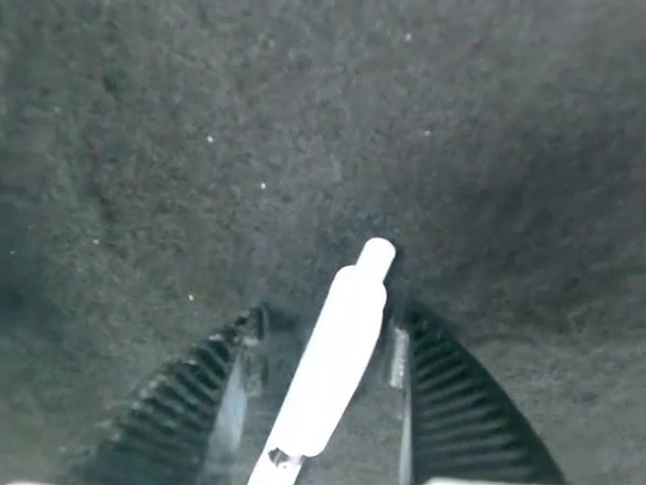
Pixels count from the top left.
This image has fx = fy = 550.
**Please tell me the depth of the white pen @ (346, 322) as seen from the camera. Answer in a sentence.**
Relative to the camera, the white pen @ (346, 322) sits at a depth of 11.6 centimeters.

**Next, the distance between the spot at (124, 258) and the white pen @ (346, 322). Answer in a sentence.**
From the spot at (124, 258) to the white pen @ (346, 322) it is 4.8 centimeters.

**Please estimate how far the spot at (150, 166) lies from the spot at (464, 84). Reply in plain English.**
Straight-line distance, the spot at (150, 166) to the spot at (464, 84): 5.7 centimeters.

**distance from the spot at (385, 343) to the spot at (178, 78)? Answer in a sentence.**
The 3D distance between the spot at (385, 343) and the spot at (178, 78) comes to 6.9 centimeters.

**So is the spot at (150, 166) further from the camera than 15 centimeters, would you say?**
Nope.

**Distance, the spot at (504, 375) to the spot at (607, 159)? Answer in a sentence.**
The estimated distance from the spot at (607, 159) to the spot at (504, 375) is 5.4 centimeters.

